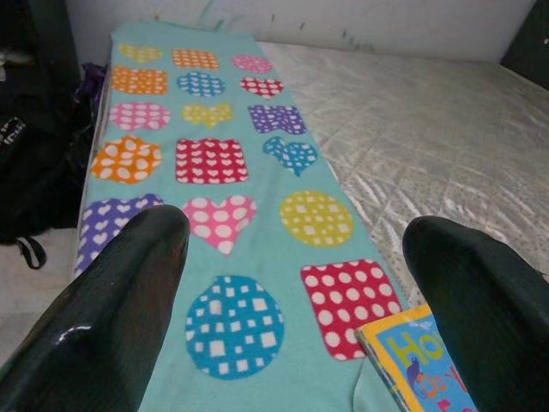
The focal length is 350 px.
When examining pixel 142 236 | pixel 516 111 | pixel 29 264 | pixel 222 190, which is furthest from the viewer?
pixel 516 111

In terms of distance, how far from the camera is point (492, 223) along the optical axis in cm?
68.6

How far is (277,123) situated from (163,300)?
77.4 centimetres

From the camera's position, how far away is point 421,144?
89.1 cm

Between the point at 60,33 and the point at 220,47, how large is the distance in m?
0.450

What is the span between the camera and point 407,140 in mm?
893

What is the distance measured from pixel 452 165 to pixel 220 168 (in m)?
0.562

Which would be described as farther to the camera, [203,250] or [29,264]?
[29,264]

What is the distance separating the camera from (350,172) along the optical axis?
732mm

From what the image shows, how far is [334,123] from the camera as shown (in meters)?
0.889

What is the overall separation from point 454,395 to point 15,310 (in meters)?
0.889

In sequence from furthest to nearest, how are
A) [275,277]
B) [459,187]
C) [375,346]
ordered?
[459,187] > [275,277] > [375,346]

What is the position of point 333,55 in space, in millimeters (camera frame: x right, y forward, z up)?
(203, 1310, 566)

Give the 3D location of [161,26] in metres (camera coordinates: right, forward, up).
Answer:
(-0.388, 1.136, 0.588)

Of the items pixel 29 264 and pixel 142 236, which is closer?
pixel 142 236

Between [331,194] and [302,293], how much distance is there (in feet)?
0.786

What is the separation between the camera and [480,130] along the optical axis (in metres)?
1.031

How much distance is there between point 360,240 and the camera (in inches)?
22.75

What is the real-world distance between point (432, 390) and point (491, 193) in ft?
1.736

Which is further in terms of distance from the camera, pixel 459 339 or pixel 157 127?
pixel 157 127

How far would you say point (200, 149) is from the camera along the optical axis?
2.232ft

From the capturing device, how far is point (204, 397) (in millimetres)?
357

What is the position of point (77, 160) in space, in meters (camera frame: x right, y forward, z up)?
(-0.488, 0.832, 0.108)
